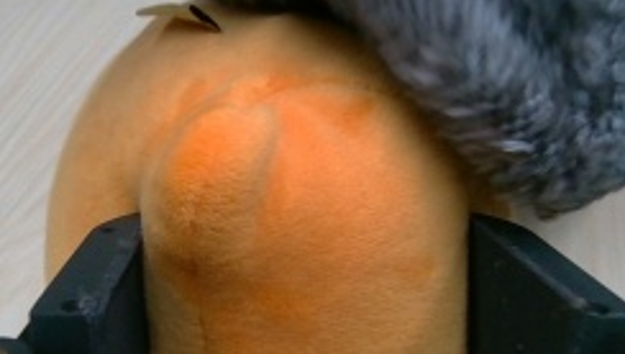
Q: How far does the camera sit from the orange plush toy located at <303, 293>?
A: Approximately 7.3 cm.
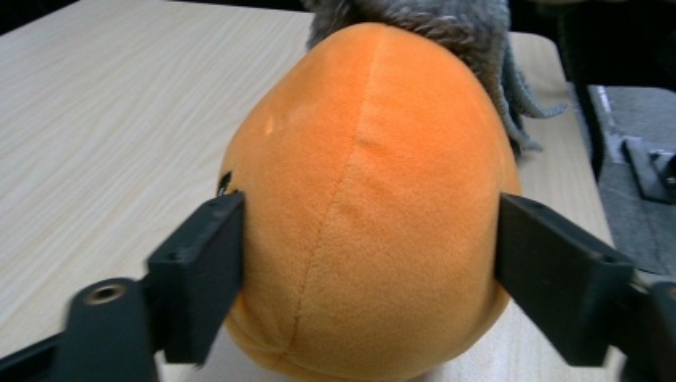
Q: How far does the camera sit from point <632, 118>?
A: Approximately 129.6 cm.
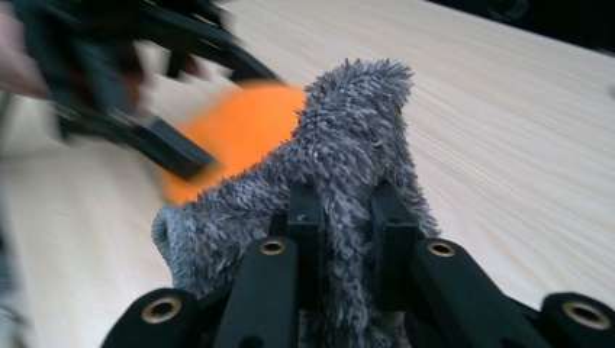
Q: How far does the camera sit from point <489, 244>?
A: Approximately 20.7 cm.
